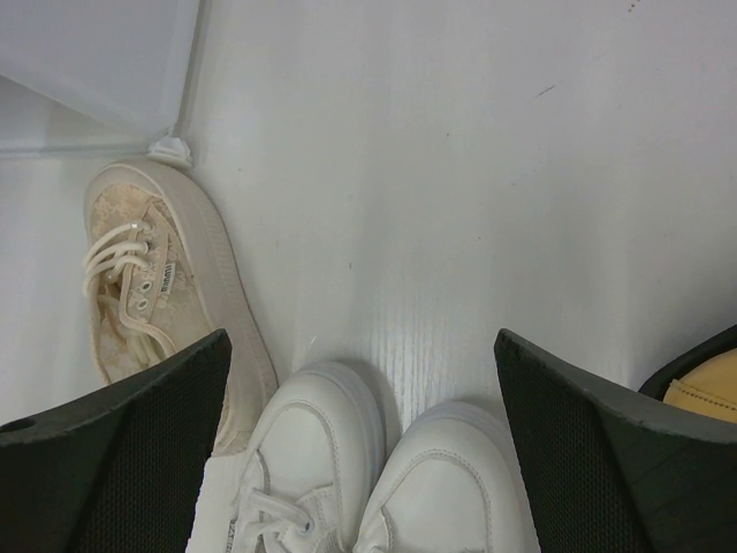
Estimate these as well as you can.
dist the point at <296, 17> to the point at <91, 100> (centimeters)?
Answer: 16.6 cm
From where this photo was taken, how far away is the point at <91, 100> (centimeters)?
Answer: 30.9 cm
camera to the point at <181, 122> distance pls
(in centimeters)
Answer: 39.0 cm
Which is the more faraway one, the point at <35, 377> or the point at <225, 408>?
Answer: the point at <35, 377>
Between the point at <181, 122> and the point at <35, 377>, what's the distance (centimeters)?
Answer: 28.8 cm
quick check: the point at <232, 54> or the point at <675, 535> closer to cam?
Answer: the point at <675, 535>
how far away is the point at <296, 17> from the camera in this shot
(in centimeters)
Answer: 35.6 cm
